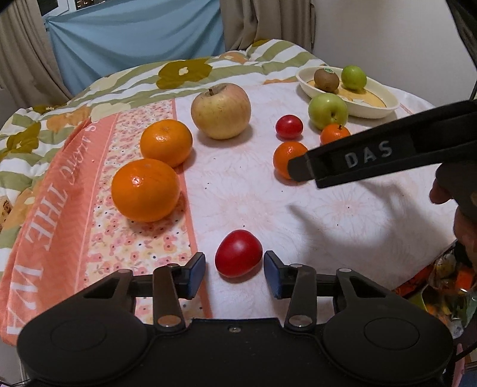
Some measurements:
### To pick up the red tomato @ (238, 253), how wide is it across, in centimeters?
About 3.5 centimeters

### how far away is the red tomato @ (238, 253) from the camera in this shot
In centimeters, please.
About 14.3 centimeters

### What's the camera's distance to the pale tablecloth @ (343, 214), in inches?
About 7.4 inches

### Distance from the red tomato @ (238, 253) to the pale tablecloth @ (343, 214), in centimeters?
About 10.9 centimeters

